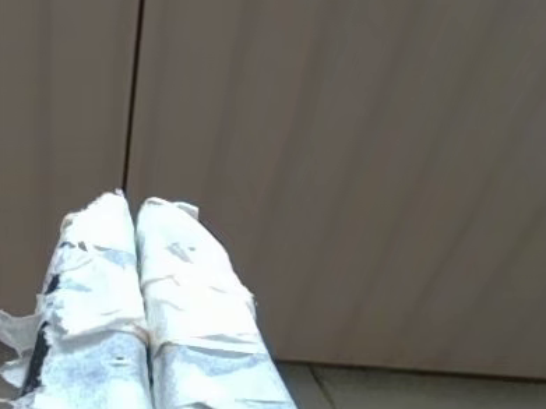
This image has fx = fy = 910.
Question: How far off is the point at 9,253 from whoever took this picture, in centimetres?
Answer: 71.0cm

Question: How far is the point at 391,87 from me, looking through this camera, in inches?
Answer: 23.7in

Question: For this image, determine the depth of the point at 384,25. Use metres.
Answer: 0.565m

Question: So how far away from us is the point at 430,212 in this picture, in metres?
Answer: 0.700m

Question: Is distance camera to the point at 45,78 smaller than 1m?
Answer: yes

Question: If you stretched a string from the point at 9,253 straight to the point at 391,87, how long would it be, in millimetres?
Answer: 318mm

